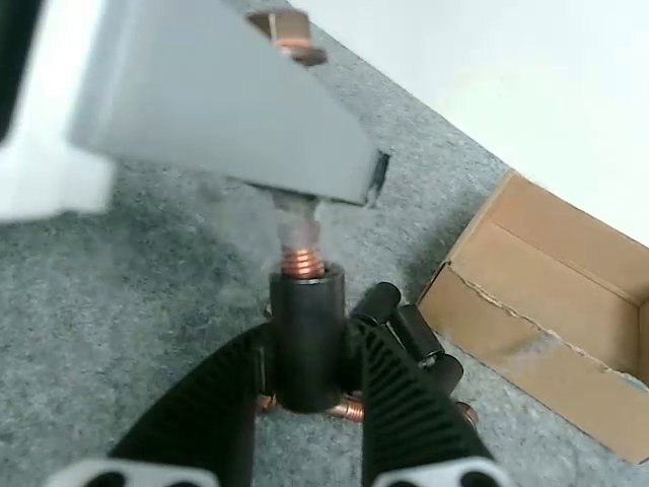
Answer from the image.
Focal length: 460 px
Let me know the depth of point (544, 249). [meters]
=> 0.381 m
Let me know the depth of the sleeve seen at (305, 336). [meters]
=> 0.113 m
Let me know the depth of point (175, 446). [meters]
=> 0.079 m
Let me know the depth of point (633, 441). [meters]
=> 0.248 m
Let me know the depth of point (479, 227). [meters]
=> 0.381 m
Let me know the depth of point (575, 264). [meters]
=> 0.373 m
